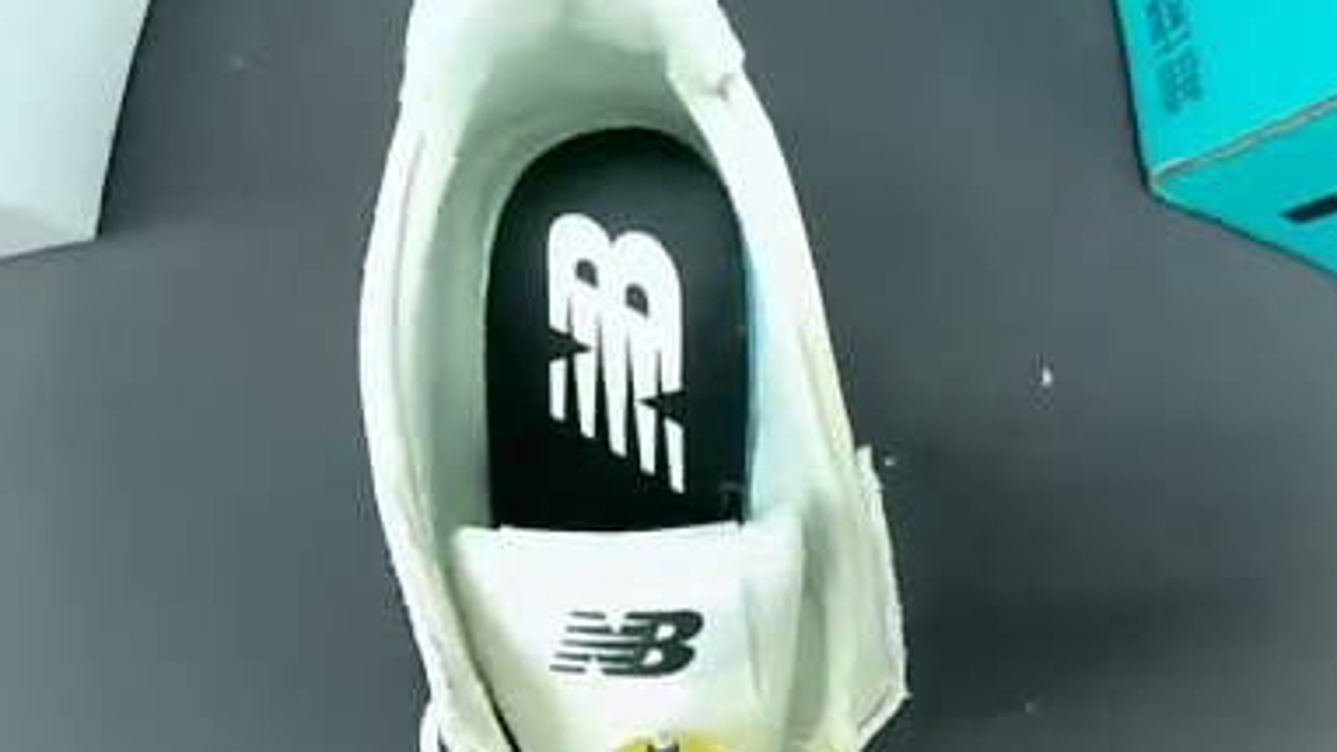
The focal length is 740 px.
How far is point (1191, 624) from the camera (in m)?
0.221
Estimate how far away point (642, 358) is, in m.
0.156
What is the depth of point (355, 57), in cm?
18.7
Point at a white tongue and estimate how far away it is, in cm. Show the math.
Location: (610, 634)
Edge pixels: (476, 660), (797, 642)
Size in pixels = √((797 − 476)² + (660 − 642)²) = 322 px
Physical size ≈ 5.2 cm
Depth = focal length × physical size ÷ size in pixels = 740 × 5.2 ÷ 322 = 12.0 cm
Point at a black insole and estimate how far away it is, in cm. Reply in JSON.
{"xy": [617, 264], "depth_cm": 15.3}
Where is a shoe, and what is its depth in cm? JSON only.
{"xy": [628, 491], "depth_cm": 16.1}
